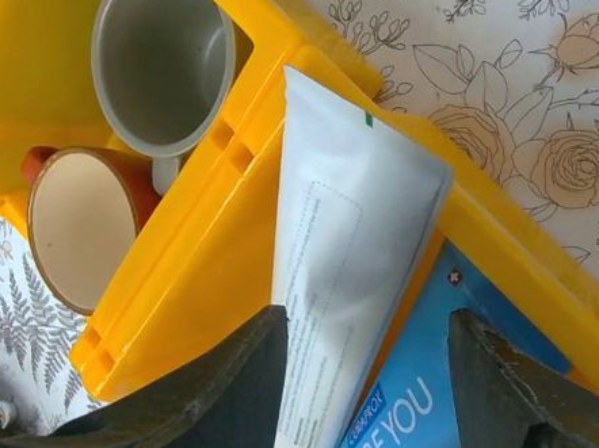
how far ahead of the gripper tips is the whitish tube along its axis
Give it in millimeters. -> 16
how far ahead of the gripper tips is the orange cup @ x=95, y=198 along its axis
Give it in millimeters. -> 71
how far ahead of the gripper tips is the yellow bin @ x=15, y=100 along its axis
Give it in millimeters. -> 112
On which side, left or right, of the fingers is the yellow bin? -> left
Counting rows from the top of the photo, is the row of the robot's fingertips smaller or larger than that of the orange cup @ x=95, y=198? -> larger
